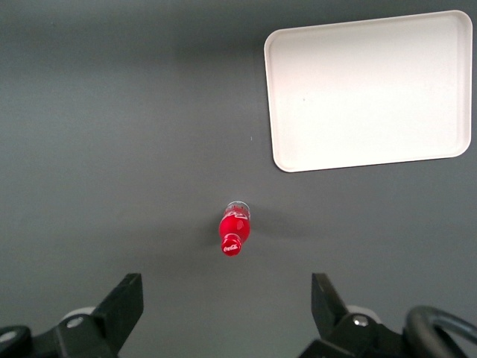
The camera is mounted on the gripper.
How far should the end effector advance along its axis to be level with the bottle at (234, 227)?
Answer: It's 292 mm.
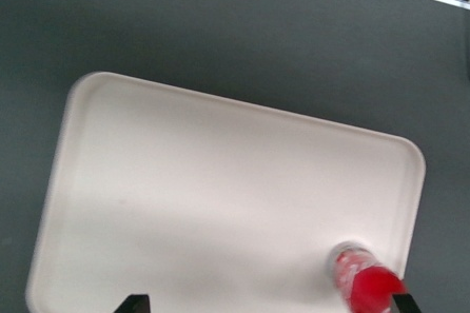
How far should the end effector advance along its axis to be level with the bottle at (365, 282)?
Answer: It's 177 mm.
